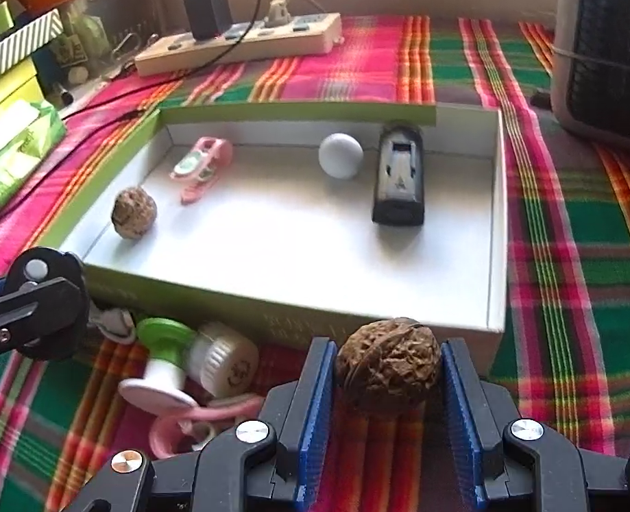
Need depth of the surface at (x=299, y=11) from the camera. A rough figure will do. It's about 19 inches away.
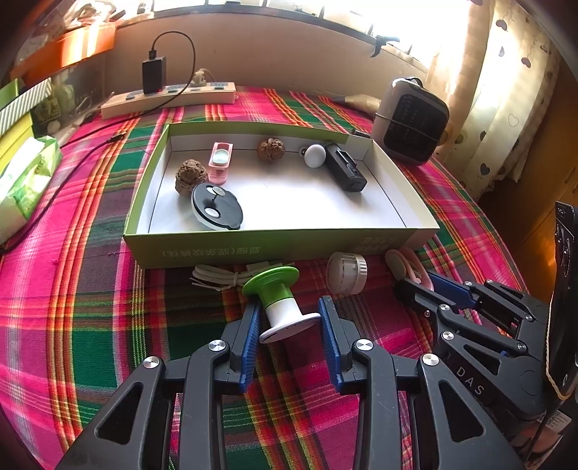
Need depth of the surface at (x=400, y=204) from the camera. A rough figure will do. It's about 8 inches away.
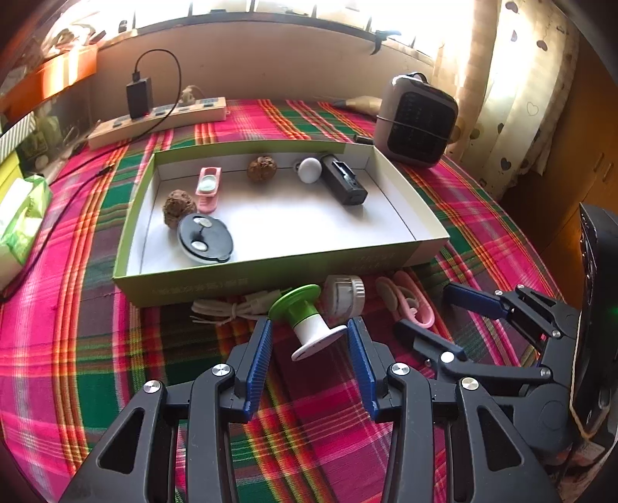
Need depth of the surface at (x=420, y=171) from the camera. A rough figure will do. It's about 12 inches away.
